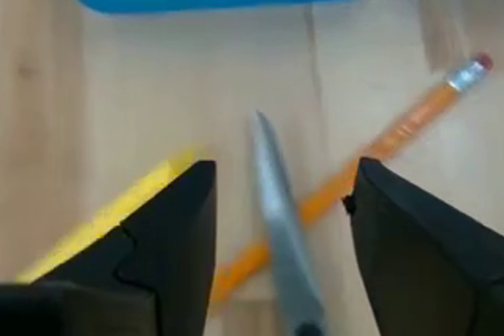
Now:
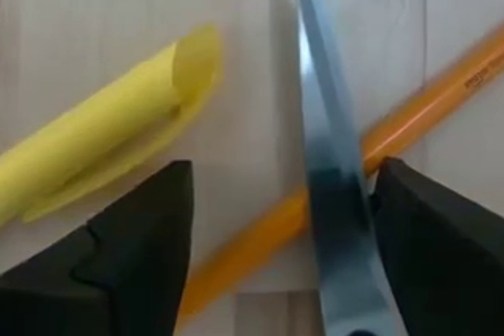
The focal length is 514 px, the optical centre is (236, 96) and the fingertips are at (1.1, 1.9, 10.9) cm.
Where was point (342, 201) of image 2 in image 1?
[289, 239]
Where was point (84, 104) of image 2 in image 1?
[129, 191]
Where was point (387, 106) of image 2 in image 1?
[313, 185]
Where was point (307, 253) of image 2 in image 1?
[269, 275]
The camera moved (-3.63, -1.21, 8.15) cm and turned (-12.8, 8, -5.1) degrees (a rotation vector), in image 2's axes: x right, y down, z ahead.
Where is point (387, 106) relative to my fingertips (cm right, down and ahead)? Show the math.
Match in image 1: (313, 185)
Lens distortion: small
Corrected for the turn = (313, 185) rotated by (12.8, -8, 5.1) degrees = (237, 72)
Disparity in x = 237 - 387 = -150 px
Pixels from centre = 237 - 236 = 1 px
Depth = (focal length · move right - pixels from centre · move ahead) / disparity = (514 · (-3.63) - 1 · 8.15) / (-150) = (-1865.82 - 8.15) / (-150) = -1873.97 / (-150) = 12.5 cm
Right of the camera = (x - centre x) · depth / focal length = (387 - 236) · 12.5 / 514 = 3.7 cm
Down from the camera = (y - centre y) · depth / focal length = (106 - 96) · 12.5 / 514 = 0.2 cm
Offset = (right, down, depth) - fingertips = (3.7, 0.2, 12.5) - (1.1, 1.9, 10.9) = (2.6, -1.7, 1.6) cm
Would the fingertips close on that exact spot? no
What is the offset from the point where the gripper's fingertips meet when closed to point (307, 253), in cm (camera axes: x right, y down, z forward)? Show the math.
Match in image 1: (269, 275)
Lens distortion: small
Corrected for the turn = (269, 275) rotated by (12.8, -8, 5.1) degrees = (187, 153)
Disparity in x = 187 - 307 = -120 px
Pixels from centre = 187 - 236 = -49 px
Depth = (focal length · move right - pixels from centre · move ahead) / disparity = (514 · (-3.63) - (-49) · 8.15) / (-120) = (-1865.82 - (-399.35)) / (-120) = -1466.47 / (-120) = 12.2 cm
Right of the camera = (x - centre x) · depth / focal length = (307 - 236) · 12.2 / 514 = 1.7 cm
Down from the camera = (y - centre y) · depth / focal length = (253 - 96) · 12.2 / 514 = 3.7 cm
Offset = (right, down, depth) - fingertips = (1.7, 3.7, 12.2) - (1.1, 1.9, 10.9) = (0.6, 1.8, 1.3) cm
Would the fingertips close on that exact spot? no
